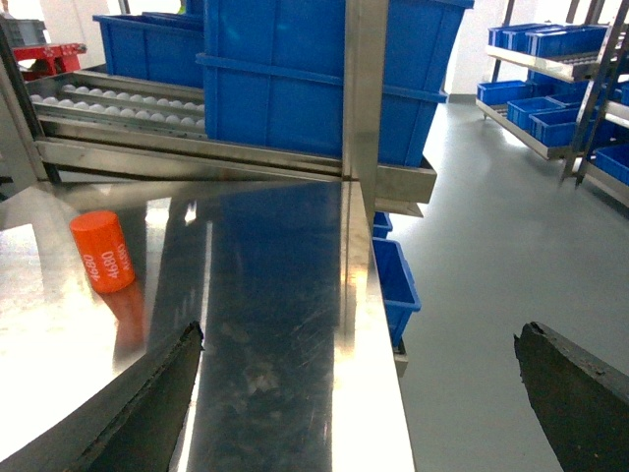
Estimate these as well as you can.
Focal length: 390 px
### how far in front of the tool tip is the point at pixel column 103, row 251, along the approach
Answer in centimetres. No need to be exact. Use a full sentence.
To be level with the point at pixel column 103, row 251, the gripper must still advance 28cm.

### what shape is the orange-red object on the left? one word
cylinder

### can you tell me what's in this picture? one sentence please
a gripper's dark fingers reach over a work surface with a dark belt and a small orange-red object on it, with blue bins and metal racks in the background.

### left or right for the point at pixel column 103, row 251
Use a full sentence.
The point at pixel column 103, row 251 is positioned to the gripper's left.

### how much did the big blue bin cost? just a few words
can't tell from a photo

